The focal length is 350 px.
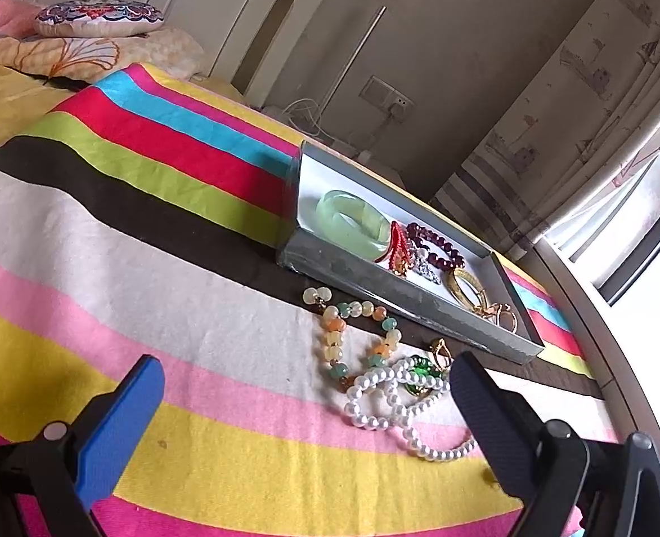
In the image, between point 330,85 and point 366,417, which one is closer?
point 366,417

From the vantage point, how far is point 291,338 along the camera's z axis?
0.189m

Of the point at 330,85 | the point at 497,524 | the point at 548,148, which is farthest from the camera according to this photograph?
the point at 330,85

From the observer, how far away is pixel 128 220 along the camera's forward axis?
17.9 centimetres

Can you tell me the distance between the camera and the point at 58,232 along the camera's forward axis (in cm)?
13.8

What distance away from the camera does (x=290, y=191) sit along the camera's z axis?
273 mm

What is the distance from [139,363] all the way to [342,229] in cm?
19.7

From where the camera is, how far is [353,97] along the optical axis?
3.391ft

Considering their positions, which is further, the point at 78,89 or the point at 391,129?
the point at 391,129

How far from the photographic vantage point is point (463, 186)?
36.02 inches

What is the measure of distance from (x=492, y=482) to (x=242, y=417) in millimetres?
175

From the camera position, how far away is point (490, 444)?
0.082 m

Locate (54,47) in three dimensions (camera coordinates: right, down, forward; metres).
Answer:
(-0.621, -0.506, 0.477)

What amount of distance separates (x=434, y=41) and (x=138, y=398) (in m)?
1.197

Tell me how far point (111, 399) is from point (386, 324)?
18.9 cm

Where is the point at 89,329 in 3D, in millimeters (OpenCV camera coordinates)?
(-103, 27, 122)

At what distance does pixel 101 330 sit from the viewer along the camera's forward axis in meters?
0.126

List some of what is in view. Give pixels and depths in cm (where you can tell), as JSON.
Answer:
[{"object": "necklace", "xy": [398, 408]}, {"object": "striped cloth", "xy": [82, 257], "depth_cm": 14.1}]
